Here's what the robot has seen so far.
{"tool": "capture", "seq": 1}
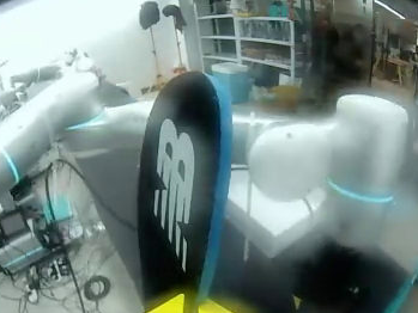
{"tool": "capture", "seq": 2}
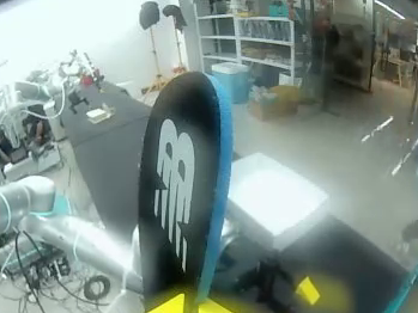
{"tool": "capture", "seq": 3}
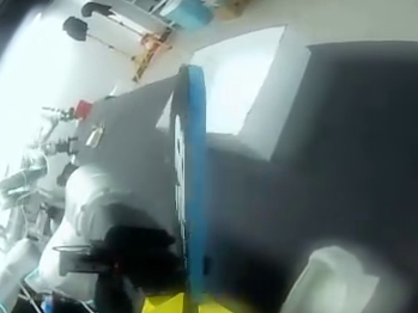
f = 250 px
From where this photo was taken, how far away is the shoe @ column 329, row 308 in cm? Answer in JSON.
{"result_cm": 23}
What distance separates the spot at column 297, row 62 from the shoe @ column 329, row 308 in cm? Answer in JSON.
{"result_cm": 47}
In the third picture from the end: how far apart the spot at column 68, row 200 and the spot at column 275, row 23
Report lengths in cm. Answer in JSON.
{"result_cm": 348}
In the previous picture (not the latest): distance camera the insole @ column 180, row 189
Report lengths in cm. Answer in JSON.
{"result_cm": 12}
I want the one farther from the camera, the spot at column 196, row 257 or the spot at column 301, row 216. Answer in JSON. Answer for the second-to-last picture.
{"result": "spot at column 301, row 216"}
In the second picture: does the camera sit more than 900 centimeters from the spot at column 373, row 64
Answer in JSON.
{"result": false}
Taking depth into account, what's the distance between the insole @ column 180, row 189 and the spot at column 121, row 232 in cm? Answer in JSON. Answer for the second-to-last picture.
{"result_cm": 83}
